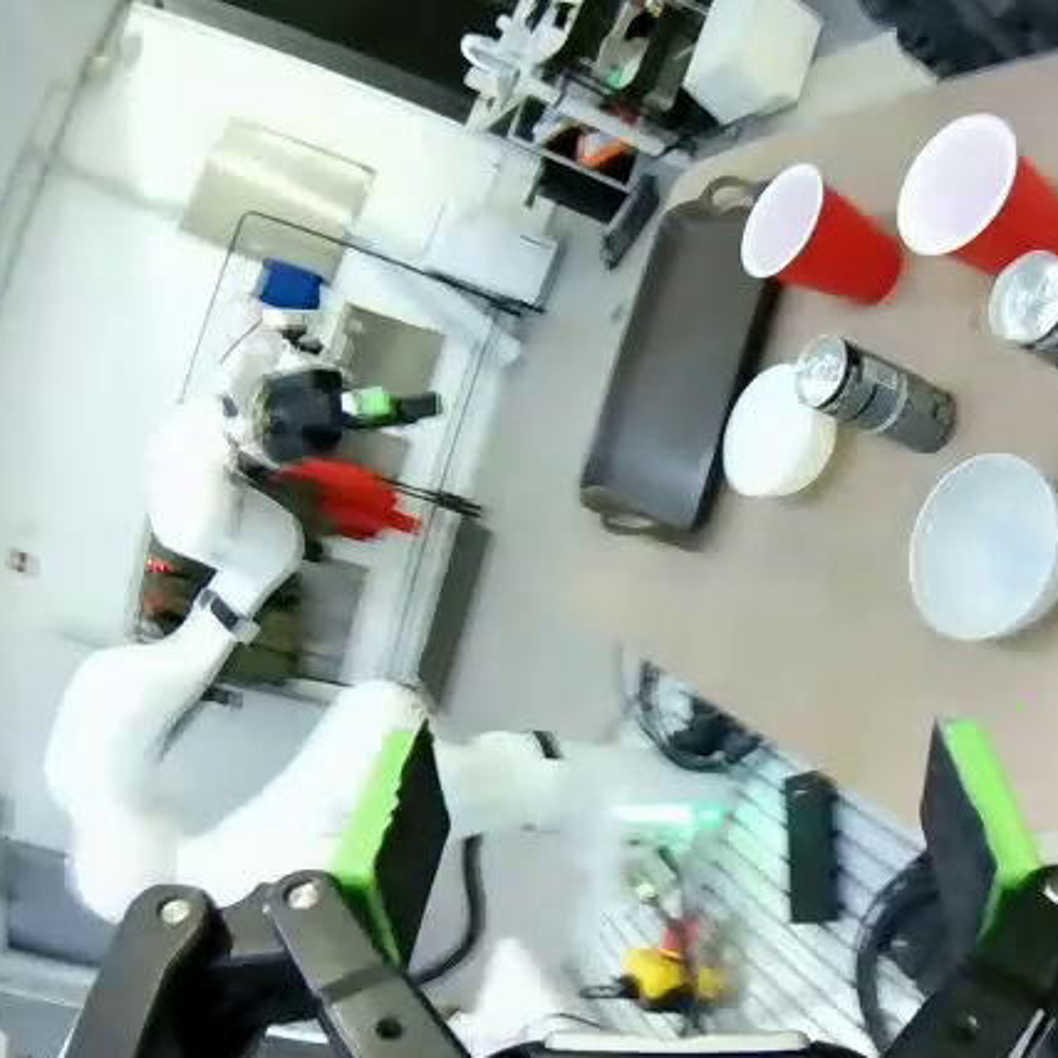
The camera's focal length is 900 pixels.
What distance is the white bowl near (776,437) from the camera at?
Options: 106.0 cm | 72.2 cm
72.2 cm
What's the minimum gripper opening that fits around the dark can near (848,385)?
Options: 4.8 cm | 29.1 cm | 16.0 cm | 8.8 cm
4.8 cm
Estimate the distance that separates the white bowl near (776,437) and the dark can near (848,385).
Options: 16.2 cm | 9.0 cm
16.2 cm
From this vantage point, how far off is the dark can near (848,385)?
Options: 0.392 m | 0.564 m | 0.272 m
0.564 m
